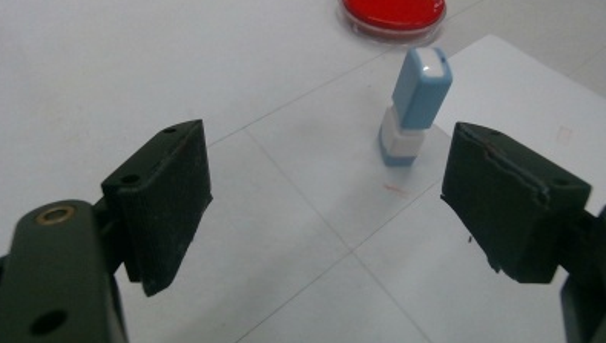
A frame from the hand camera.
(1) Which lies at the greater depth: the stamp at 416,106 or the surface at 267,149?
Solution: the surface at 267,149
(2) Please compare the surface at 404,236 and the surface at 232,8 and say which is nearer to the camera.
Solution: the surface at 404,236
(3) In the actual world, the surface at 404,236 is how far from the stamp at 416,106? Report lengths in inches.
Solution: 2.4 inches
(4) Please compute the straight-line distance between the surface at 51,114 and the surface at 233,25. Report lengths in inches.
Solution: 5.1 inches
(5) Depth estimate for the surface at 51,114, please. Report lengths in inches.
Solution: 7.6 inches
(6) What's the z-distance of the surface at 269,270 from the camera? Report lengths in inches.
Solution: 5.8 inches
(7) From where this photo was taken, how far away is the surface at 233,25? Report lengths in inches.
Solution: 9.6 inches
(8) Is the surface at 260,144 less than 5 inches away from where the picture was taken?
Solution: no
